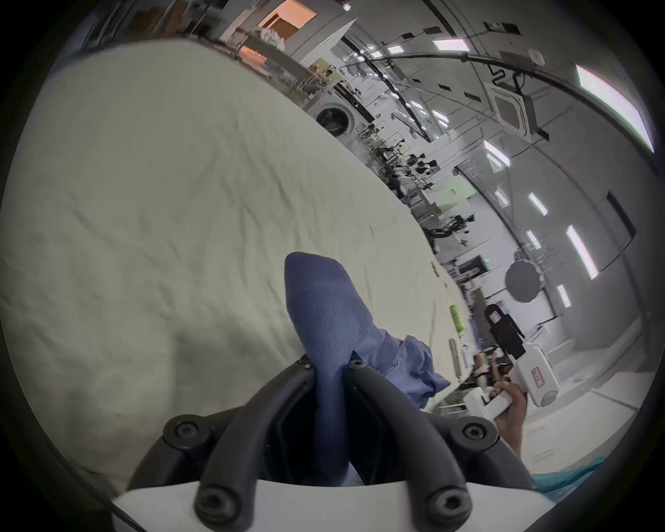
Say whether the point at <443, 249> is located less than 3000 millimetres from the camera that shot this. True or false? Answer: False
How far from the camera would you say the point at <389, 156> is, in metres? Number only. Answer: 7.45
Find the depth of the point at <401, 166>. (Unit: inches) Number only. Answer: 213
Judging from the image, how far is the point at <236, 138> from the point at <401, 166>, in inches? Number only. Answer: 250
